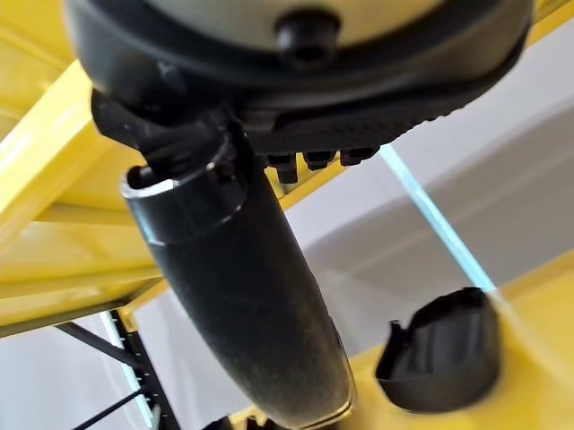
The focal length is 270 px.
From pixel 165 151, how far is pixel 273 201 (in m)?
0.025

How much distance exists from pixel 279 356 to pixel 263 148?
0.170 ft

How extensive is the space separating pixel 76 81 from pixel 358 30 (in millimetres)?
219

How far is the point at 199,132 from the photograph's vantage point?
0.055 metres

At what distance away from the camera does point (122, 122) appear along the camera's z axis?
5.5cm

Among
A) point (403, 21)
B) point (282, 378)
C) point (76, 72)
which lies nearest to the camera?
point (403, 21)

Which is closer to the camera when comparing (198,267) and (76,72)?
(198,267)

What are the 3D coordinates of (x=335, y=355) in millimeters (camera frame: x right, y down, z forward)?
(14, 38, 77)

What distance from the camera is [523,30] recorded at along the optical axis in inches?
1.86

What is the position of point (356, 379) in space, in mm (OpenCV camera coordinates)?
(114, 253, 431)

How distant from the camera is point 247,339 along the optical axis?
6.4 centimetres

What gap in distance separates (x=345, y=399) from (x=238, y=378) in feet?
0.119

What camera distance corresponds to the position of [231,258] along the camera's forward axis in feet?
0.186

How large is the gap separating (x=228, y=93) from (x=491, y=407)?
1.068 ft

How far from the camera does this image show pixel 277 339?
2.52 inches

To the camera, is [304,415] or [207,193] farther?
[304,415]

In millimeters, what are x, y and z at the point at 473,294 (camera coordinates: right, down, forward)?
(294, 114, 420)

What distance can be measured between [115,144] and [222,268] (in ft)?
0.779

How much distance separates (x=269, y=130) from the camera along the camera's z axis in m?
0.058

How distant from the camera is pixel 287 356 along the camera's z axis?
0.067 metres

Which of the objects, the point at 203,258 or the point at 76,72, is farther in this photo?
the point at 76,72

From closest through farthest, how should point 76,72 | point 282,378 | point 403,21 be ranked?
point 403,21
point 282,378
point 76,72

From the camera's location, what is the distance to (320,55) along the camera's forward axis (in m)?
0.045
